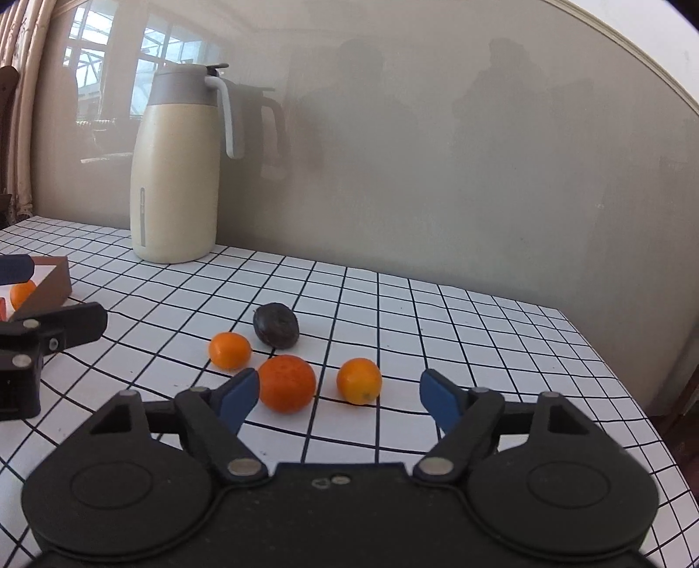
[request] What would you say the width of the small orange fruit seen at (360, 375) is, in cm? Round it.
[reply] Approx. 3 cm.
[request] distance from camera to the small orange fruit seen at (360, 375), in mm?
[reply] Approx. 230 mm.
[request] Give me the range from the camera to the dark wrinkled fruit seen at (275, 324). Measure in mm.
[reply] Approx. 277 mm.
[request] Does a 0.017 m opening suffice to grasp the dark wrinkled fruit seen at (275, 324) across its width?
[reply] No.
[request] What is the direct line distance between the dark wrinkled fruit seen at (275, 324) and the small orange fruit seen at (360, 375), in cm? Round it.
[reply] Approx. 9 cm.
